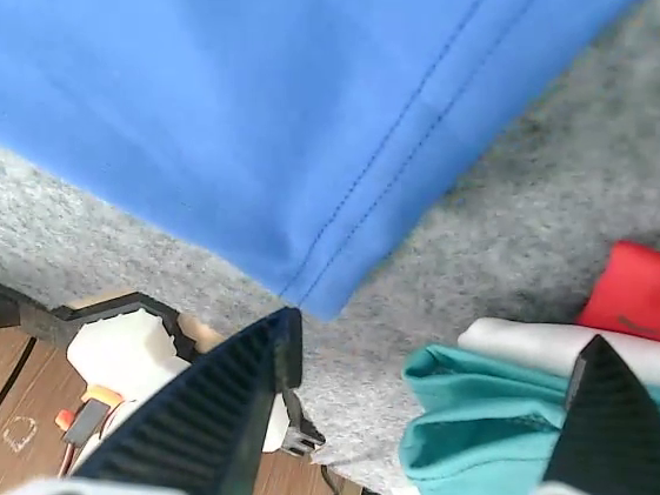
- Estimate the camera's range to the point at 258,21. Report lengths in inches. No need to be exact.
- It's roughly 5 inches from the lens.
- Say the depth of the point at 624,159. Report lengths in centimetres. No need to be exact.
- 12 centimetres, roughly.
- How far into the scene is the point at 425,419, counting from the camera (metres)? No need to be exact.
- The depth is 0.13 metres.
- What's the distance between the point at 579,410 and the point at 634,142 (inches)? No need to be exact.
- About 2 inches, straight-line.
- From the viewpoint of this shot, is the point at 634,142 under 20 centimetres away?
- yes
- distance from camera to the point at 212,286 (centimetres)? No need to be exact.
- It's about 20 centimetres away.
